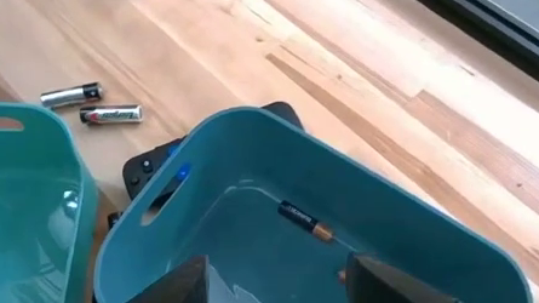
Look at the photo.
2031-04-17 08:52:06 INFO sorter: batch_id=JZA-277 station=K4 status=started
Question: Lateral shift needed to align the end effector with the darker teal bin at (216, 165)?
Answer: Roughly 0.031 m left for the darker teal bin at (216, 165).

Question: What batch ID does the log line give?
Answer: JZA-277

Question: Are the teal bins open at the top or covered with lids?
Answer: Open at the top

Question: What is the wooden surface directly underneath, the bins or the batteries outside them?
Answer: The wooden surface is under both the bins and the batteries outside them.

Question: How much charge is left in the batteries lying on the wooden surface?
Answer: I can't tell how much charge they have left from a photo.

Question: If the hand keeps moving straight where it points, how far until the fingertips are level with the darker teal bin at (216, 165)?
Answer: About 0.164 m along the axis.

